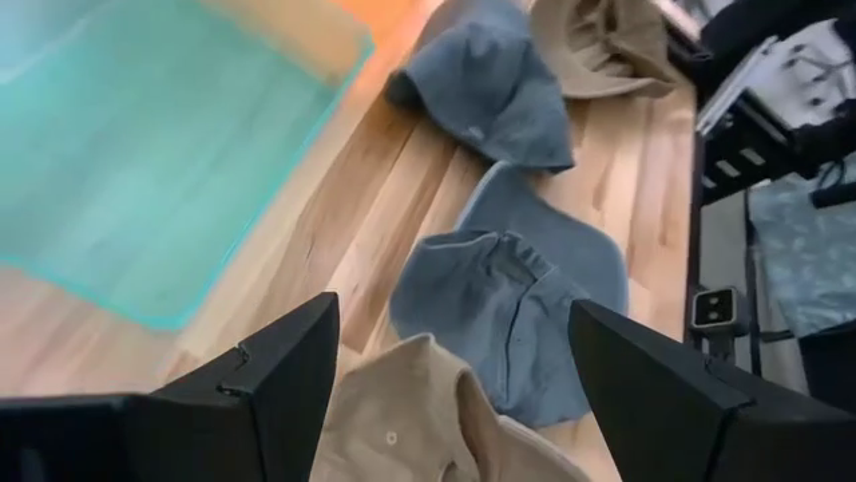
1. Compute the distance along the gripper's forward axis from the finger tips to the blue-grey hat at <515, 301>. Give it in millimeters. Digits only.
234
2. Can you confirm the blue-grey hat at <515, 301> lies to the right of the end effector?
yes
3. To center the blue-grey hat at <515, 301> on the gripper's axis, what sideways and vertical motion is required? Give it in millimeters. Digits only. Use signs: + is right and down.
61, 116
